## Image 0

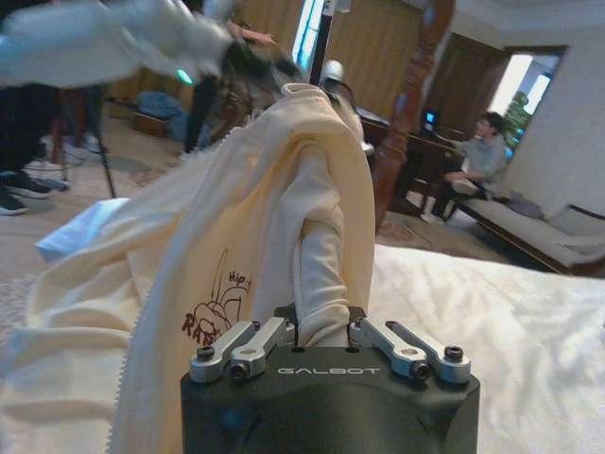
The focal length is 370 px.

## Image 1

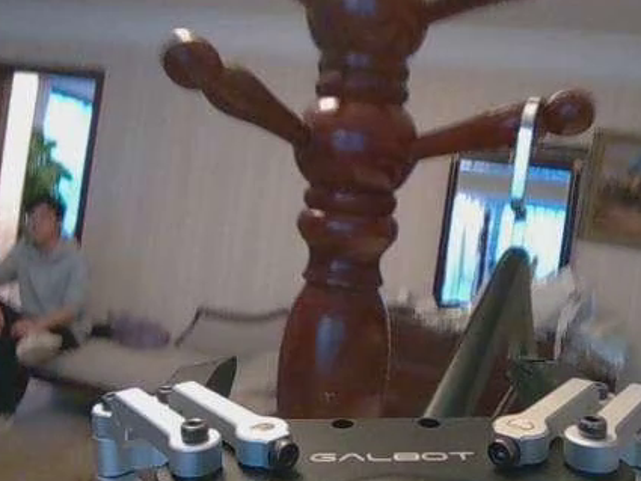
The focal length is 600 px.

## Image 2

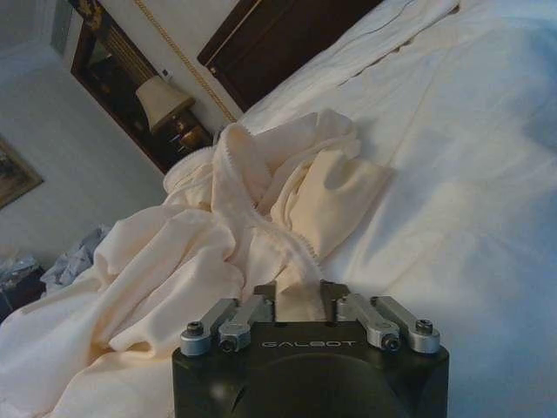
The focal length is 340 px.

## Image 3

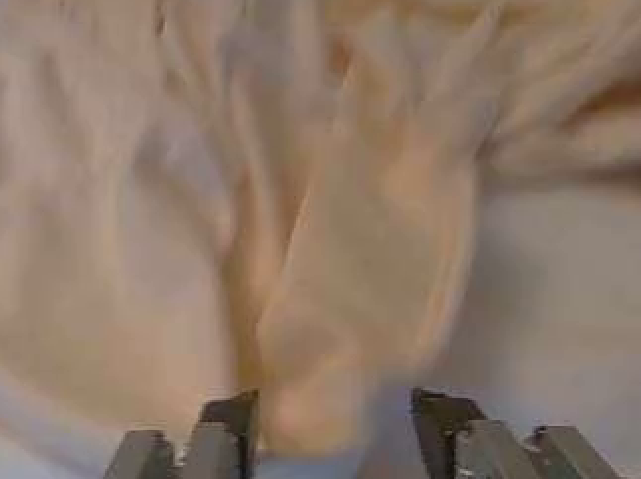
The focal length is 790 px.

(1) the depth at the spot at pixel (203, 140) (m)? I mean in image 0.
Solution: 3.56
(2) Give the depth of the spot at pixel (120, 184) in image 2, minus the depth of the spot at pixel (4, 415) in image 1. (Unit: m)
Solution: 0.55
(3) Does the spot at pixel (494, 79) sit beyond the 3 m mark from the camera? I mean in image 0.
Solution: Yes.
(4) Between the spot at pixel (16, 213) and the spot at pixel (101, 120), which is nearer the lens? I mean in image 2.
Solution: spot at pixel (16, 213)
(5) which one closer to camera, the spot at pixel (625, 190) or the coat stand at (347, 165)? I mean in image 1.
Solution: coat stand at (347, 165)
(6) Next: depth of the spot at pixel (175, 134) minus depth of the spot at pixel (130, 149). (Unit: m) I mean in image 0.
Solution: 0.75
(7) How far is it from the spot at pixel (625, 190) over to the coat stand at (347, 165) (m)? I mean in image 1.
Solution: 3.18
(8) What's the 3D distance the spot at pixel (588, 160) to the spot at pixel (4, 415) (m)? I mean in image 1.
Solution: 3.36
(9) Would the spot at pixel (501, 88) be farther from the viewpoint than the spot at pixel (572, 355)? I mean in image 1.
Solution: Yes.
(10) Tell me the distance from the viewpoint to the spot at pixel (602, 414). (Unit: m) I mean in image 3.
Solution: 0.27
